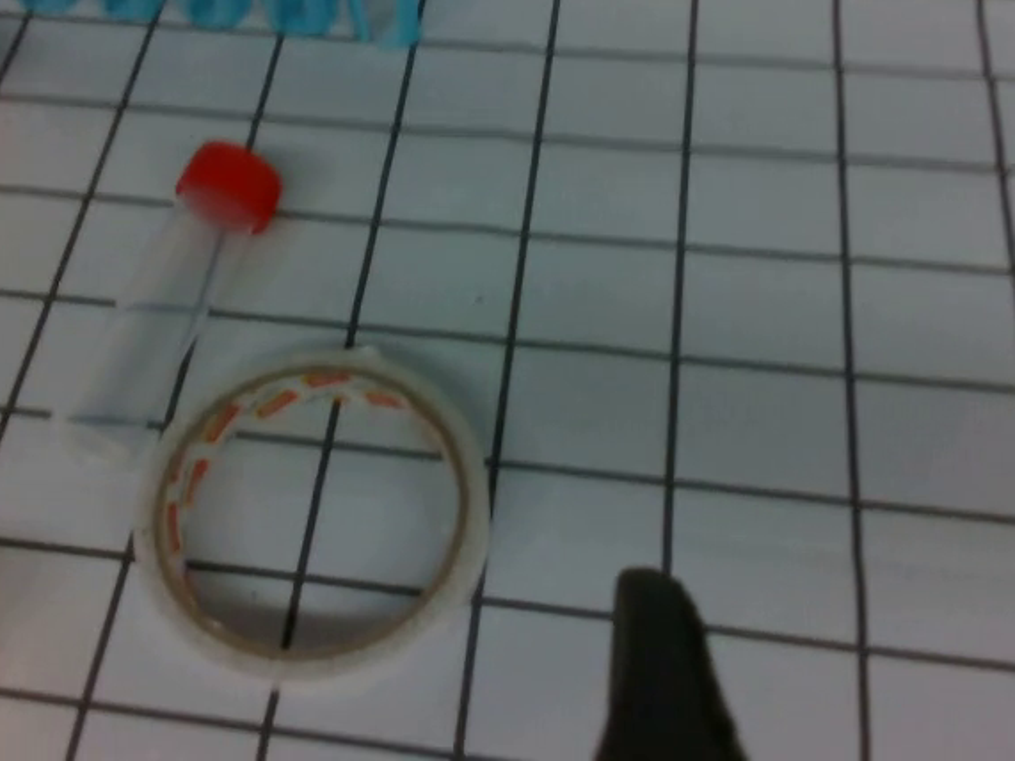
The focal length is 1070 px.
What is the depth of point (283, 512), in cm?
31.2
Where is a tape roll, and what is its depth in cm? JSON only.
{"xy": [361, 377], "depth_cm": 31.3}
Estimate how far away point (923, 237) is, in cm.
35.1
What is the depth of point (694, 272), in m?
0.348
